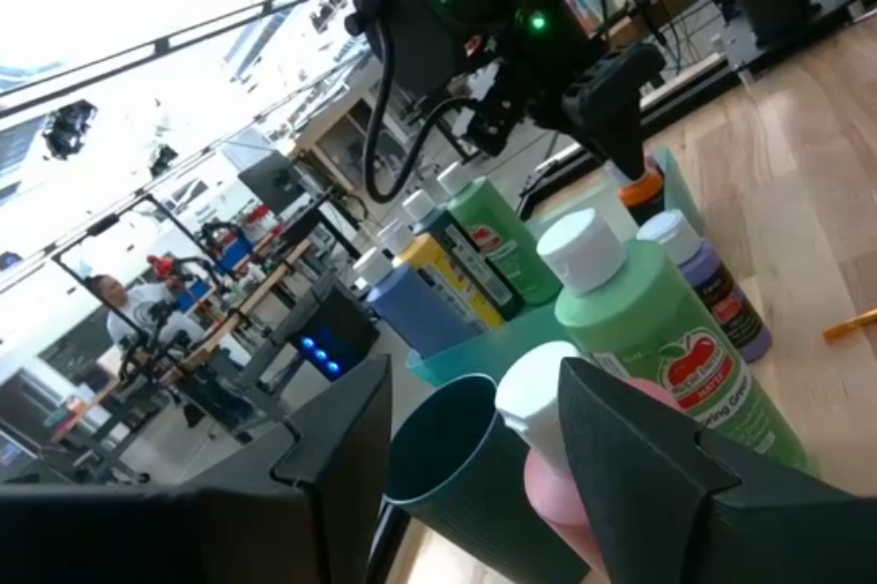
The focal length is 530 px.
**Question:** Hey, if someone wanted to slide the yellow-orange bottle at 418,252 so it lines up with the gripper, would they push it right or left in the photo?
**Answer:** right

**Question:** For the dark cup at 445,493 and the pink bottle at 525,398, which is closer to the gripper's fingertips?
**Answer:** the pink bottle

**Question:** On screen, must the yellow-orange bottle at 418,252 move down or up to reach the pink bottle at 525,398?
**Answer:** down

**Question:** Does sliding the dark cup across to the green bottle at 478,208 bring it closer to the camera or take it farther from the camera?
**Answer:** farther

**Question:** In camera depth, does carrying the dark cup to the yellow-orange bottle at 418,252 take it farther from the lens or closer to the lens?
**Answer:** farther

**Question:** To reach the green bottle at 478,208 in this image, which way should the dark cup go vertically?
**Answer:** up

